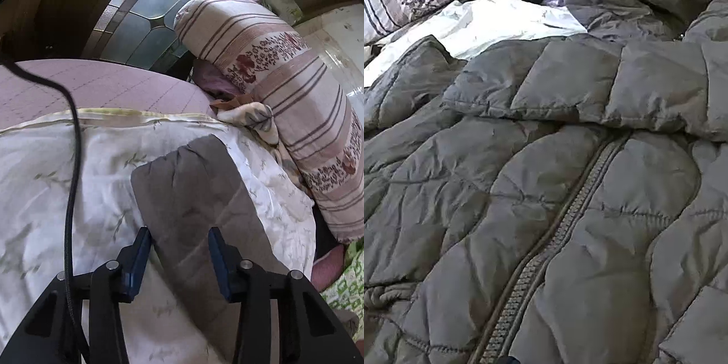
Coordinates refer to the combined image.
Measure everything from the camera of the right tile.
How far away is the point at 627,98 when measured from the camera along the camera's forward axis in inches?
9.65

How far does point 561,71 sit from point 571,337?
20.6 cm

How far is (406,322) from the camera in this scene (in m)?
0.164

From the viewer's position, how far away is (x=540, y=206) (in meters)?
0.207

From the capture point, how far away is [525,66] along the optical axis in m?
0.297

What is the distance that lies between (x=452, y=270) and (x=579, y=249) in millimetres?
65

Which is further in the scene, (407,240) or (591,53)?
(591,53)

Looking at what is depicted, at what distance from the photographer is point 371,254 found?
20.6 centimetres

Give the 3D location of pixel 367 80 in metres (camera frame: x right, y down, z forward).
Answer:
(-0.347, -0.204, 0.624)

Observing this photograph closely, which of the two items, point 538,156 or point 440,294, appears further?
point 538,156

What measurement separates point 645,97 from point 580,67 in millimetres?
68

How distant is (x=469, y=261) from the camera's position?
180 mm

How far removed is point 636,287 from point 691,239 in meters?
0.038

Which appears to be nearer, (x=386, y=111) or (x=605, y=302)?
(x=605, y=302)

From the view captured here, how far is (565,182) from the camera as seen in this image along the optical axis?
221mm

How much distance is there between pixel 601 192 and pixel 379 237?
0.141 metres

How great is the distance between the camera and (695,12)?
0.404 metres

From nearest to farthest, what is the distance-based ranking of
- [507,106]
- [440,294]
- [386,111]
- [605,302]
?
1. [605,302]
2. [440,294]
3. [507,106]
4. [386,111]

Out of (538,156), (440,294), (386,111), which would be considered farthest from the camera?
(386,111)

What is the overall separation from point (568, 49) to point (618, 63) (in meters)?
0.054

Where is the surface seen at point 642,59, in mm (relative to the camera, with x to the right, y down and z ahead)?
(71, -102, 281)

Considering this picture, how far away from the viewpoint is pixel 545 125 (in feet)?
0.903

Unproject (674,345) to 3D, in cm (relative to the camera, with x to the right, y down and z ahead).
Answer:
(4.8, 6.2, 12.4)
